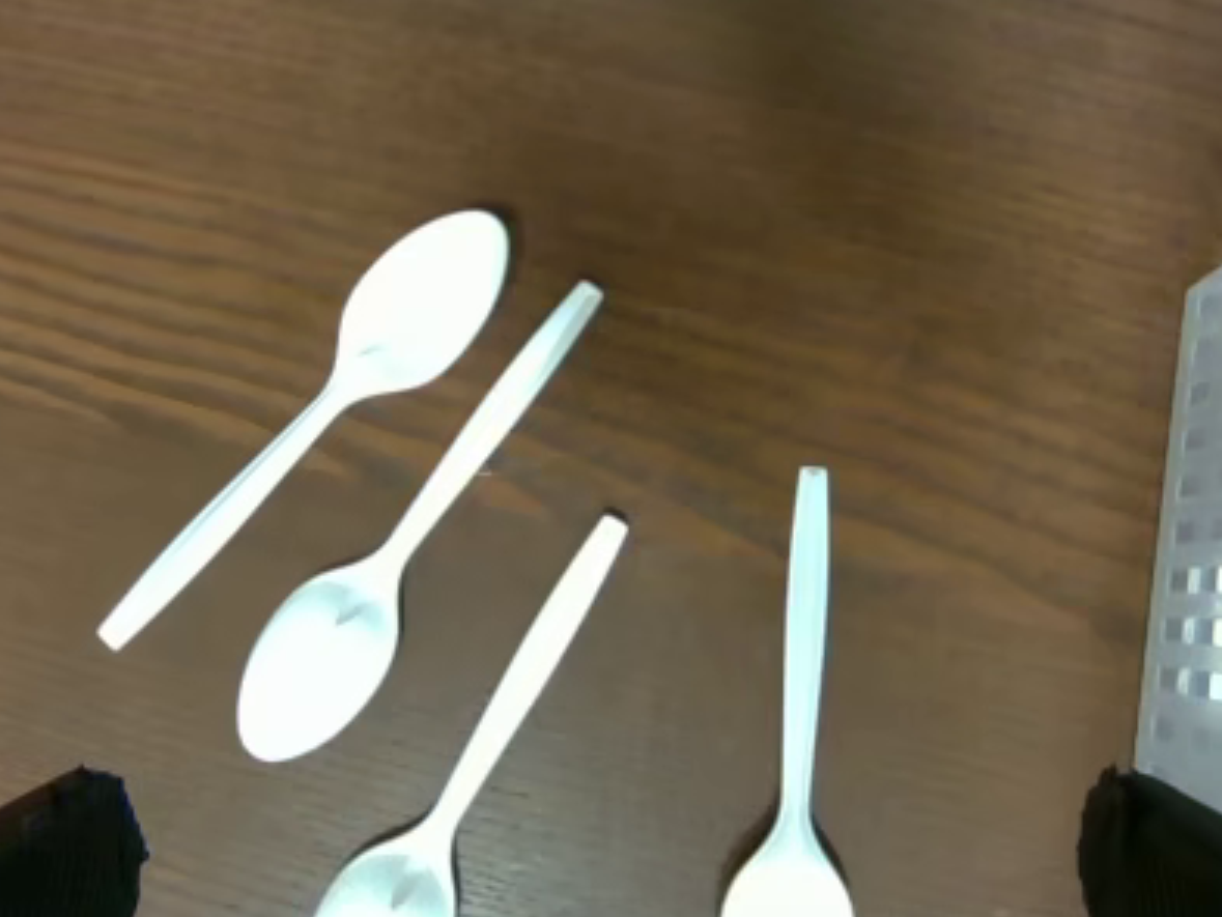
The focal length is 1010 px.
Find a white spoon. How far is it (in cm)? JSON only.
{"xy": [421, 299], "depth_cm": 29.7}
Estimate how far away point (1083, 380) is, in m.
0.302
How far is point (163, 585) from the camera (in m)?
0.298
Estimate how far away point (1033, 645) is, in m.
0.293
